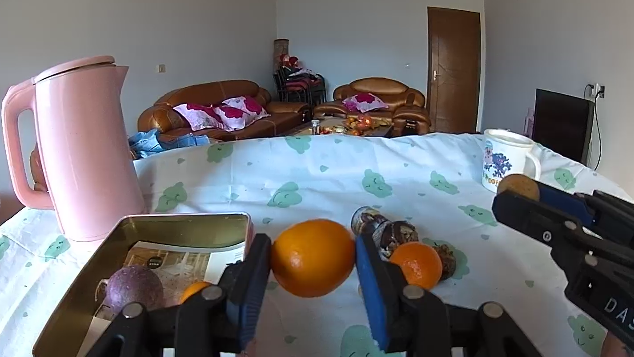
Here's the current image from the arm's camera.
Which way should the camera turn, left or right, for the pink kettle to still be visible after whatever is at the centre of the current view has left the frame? left
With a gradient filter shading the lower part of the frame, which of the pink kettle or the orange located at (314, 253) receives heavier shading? the orange
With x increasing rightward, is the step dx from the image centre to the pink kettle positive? no
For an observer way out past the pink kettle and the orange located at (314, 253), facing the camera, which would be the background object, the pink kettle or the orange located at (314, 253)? the orange
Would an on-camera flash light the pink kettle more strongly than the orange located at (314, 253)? no
